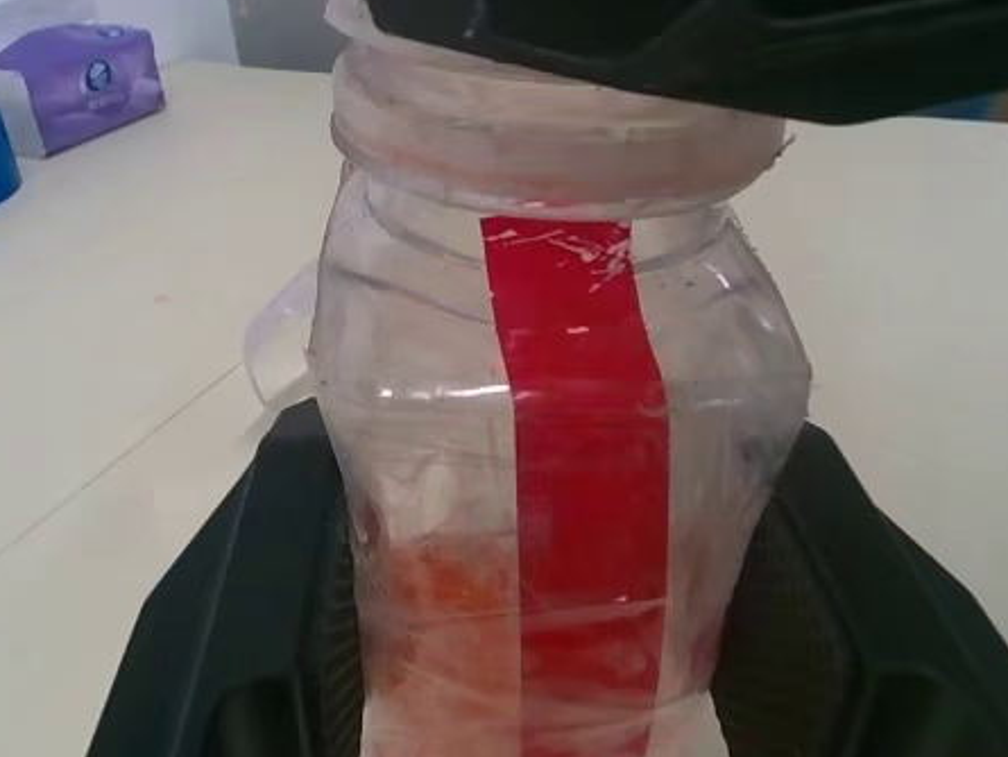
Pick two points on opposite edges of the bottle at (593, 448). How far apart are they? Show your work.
Real size ≈ 3.5 cm
Endpoints: (329, 431), (783, 461)
Size in pixels = √((783 - 329)² + (461 - 431)²) = 455 px
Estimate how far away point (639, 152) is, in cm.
6.2
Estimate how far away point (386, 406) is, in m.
0.07
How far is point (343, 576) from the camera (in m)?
0.07
